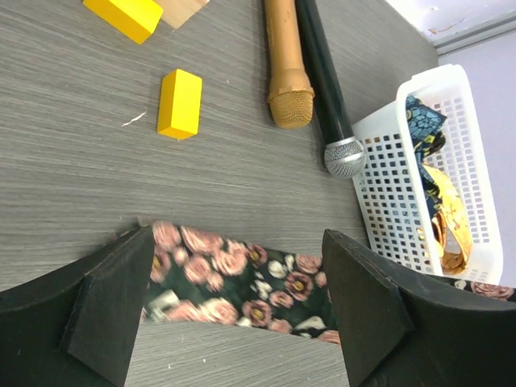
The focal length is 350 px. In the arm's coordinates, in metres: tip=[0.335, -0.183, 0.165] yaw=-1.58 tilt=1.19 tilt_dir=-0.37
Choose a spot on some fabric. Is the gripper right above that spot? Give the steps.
Fabric: pixel (224, 281)
Where the gripper would land: (105, 245)
Offset right in the image ~ 0.100 m
Offset up in the image ~ -0.029 m
Image right, in the arm's axes = (cos(yaw), sin(yaw)) = (cos(-1.58), sin(-1.58)) = (-0.009, -1.000)
Image up, in the arm's axes = (-sin(yaw), cos(yaw)) = (1.000, -0.009)
Move = offset right * image right + offset up * image up = 0.100 * (-0.009, -1.000) + (-0.029) * (1.000, -0.009) = (-0.030, -0.100) m
New position = tip + move = (0.335, -0.183) + (-0.030, -0.100) = (0.305, -0.283) m
Length of the move = sqrt((-0.030)**2 + (-0.100)**2) = 0.104 m
Lined up (within 0.02 m)? 0.104 >= 0.02, so no
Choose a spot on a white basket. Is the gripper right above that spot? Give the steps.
White basket: pixel (389, 185)
Where the gripper would land: (105, 245)
Offset right in the image ~ 0.308 m
Offset up in the image ~ 0.078 m
Image right, in the arm's axes = (cos(yaw), sin(yaw)) = (cos(-1.58), sin(-1.58)) = (-0.009, -1.000)
Image up, in the arm's axes = (-sin(yaw), cos(yaw)) = (1.000, -0.009)
Move = offset right * image right + offset up * image up = 0.308 * (-0.009, -1.000) + 0.078 * (1.000, -0.009) = (0.075, -0.309) m
New position = tip + move = (0.335, -0.183) + (0.075, -0.309) = (0.410, -0.492) m
Length of the move = sqrt(0.075**2 + (-0.309)**2) = 0.318 m
Lined up (within 0.02 m)? 0.318 >= 0.02, so no
